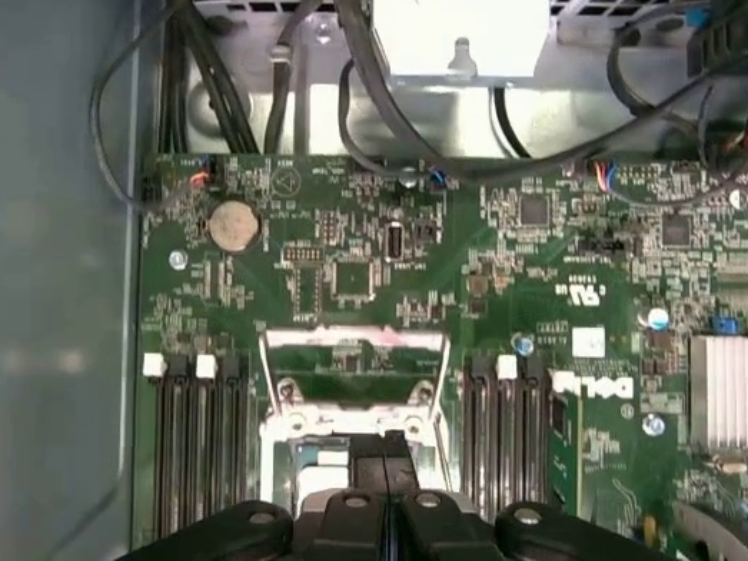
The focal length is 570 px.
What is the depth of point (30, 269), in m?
0.162
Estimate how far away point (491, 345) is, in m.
0.231
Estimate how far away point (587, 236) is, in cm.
23.2
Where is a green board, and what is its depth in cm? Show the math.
Position in the image: (376, 289)
Endpoints: (139, 349), (692, 358)
Size in the image = √((692 - 139)² + (358 - 349)²) = 553 px
Actual size ≈ 22.6 cm
Depth = focal length · actual size / size in the image = 570 · 22.6 / 553 = 23.3 cm
